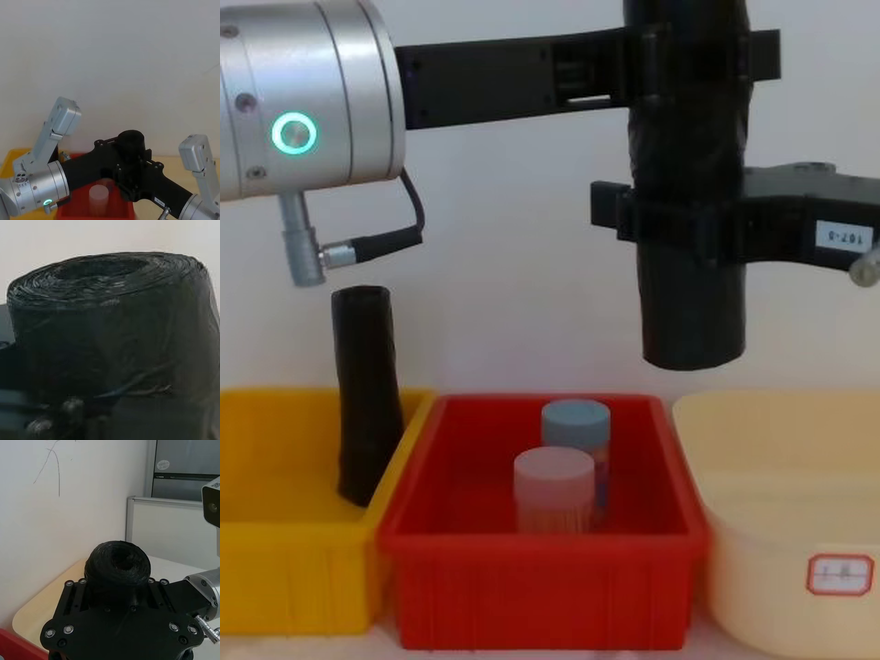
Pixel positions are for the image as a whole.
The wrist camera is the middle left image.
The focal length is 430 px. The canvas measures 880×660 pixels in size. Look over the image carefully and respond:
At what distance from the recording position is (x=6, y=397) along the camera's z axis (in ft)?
0.306

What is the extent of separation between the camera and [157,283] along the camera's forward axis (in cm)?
9.1

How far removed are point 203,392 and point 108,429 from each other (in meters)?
0.024

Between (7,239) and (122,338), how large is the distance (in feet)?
2.274

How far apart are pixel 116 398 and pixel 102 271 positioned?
0.116 ft

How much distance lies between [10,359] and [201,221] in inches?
14.45

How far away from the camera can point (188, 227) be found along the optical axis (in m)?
0.455

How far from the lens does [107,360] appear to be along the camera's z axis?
3.71 inches

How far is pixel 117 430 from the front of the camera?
9.4cm

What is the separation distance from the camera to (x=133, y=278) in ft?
0.323

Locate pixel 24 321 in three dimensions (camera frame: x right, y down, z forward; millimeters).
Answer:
(-20, -2, 101)

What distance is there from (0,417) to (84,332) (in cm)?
2.5

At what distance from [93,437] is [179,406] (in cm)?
2.1

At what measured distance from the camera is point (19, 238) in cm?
71.4

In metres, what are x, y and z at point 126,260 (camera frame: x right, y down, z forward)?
(0.004, -0.018, 0.117)

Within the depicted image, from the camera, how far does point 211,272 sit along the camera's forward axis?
0.442 meters

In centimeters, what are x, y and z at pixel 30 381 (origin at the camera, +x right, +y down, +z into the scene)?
(-1.8, 1.1, 9.5)

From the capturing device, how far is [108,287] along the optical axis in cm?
9.6
